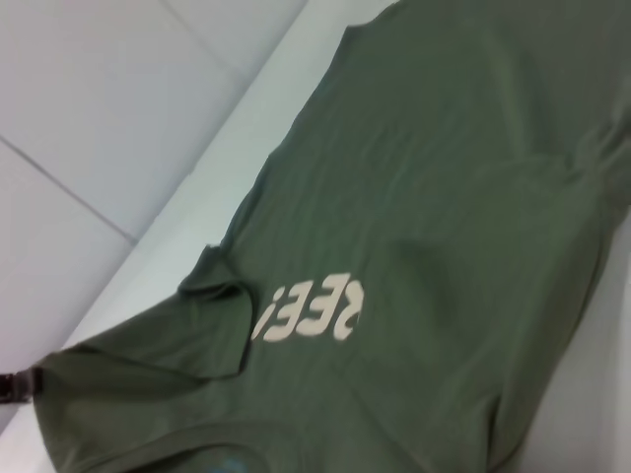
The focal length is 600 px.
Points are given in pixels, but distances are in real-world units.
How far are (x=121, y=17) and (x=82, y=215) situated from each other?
343mm

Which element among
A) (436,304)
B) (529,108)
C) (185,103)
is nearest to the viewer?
(436,304)

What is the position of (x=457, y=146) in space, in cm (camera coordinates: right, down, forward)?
(10.5, -7.1, 45.8)

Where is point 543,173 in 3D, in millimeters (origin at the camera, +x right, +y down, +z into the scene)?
(138, -40, 372)

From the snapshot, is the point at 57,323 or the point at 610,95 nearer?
the point at 610,95

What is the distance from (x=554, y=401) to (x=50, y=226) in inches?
32.35

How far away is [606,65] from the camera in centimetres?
39.0

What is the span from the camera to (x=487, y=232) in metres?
0.375

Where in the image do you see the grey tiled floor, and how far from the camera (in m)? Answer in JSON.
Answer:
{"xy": [90, 99], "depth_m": 0.970}

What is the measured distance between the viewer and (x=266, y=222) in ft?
2.043

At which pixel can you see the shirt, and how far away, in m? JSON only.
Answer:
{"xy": [444, 197], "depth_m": 0.427}

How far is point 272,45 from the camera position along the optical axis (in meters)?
1.213

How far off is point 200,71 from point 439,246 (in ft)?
2.732

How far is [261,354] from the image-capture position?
465 mm

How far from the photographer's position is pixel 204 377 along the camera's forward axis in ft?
1.650

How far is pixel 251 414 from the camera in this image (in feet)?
1.390

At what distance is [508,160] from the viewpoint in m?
0.402

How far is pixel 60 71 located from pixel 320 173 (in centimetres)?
55.7

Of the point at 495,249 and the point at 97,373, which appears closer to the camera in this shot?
the point at 495,249
